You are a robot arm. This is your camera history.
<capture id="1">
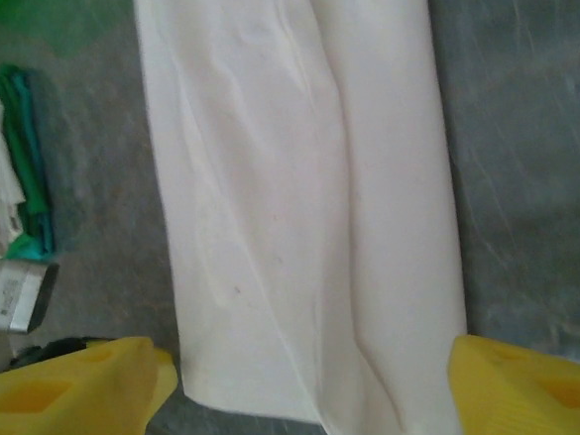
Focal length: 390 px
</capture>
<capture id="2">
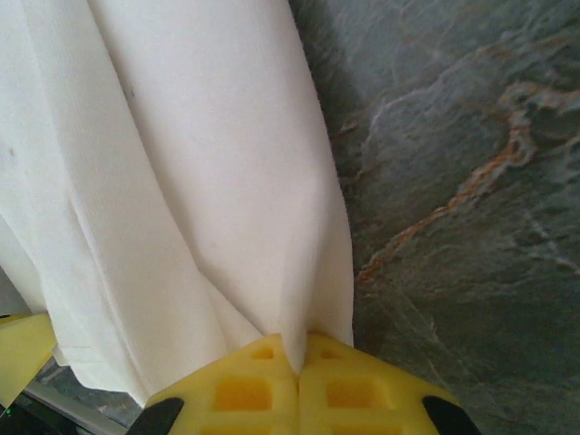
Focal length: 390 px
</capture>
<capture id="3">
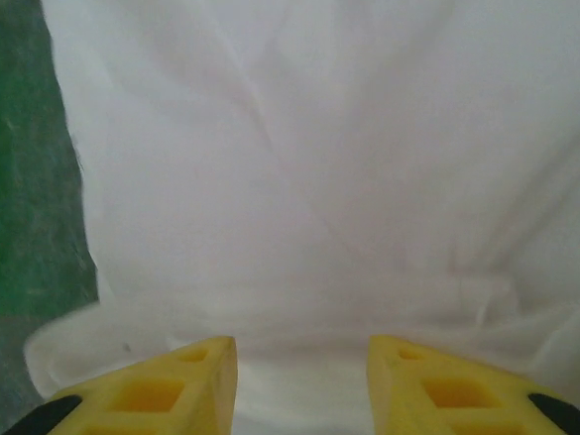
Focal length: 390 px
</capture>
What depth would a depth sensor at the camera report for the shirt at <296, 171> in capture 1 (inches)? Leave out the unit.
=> 7.6
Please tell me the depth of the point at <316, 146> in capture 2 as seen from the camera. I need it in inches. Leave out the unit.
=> 2.8
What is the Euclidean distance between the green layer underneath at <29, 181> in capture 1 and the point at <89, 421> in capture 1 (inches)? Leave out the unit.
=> 19.0
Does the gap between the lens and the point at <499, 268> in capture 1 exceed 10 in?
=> no
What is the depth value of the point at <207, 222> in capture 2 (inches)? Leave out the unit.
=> 3.7
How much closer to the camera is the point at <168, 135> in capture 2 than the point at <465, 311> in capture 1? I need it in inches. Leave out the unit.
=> 2.6
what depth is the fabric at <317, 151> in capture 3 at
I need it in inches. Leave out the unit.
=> 5.3
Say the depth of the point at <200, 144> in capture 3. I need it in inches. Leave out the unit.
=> 6.4
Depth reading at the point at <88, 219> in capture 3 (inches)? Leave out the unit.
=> 8.4
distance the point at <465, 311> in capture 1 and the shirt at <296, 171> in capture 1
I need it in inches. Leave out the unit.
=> 3.9
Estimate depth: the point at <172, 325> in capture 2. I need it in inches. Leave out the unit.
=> 4.3
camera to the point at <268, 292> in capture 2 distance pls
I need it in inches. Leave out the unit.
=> 3.6
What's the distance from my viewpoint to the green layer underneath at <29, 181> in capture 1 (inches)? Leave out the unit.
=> 18.0
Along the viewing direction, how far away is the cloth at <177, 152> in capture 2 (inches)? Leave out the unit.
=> 3.5
